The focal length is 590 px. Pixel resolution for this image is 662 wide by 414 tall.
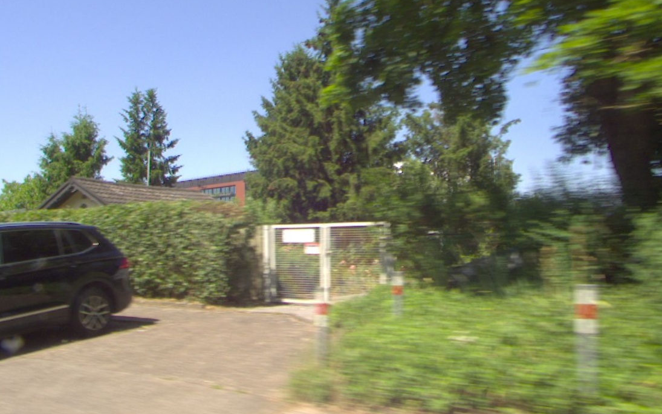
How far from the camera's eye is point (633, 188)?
25.2ft

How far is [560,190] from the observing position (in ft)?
23.0

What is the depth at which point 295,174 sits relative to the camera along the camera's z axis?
26711 millimetres

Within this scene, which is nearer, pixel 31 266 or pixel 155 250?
pixel 31 266

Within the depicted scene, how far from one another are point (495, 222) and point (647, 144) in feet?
6.96

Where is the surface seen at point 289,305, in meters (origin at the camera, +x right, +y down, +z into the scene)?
(-0.81, 1.84, 11.40)

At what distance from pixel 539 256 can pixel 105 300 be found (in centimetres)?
610

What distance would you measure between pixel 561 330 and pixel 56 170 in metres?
41.2

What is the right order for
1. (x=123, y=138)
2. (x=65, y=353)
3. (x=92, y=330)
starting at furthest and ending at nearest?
(x=123, y=138) → (x=92, y=330) → (x=65, y=353)

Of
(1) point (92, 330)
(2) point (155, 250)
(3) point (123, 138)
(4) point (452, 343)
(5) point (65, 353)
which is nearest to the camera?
(4) point (452, 343)

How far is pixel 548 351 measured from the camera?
4.48 metres

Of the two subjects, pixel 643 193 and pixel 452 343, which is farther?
pixel 643 193

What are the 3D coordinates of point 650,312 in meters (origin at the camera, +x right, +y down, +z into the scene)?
(2.83, 0.90, 5.31)

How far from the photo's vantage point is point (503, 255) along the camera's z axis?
828 cm

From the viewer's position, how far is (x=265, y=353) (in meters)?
6.62

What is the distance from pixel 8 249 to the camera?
7407 mm

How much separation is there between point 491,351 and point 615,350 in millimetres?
917

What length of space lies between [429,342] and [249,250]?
23.1 feet

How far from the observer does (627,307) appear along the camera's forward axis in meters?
5.56

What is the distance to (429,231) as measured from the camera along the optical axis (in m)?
9.09

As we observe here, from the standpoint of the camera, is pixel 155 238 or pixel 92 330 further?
pixel 155 238

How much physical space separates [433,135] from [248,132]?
446 inches

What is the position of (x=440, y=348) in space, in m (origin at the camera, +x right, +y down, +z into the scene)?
(0.89, 1.11, 4.80)
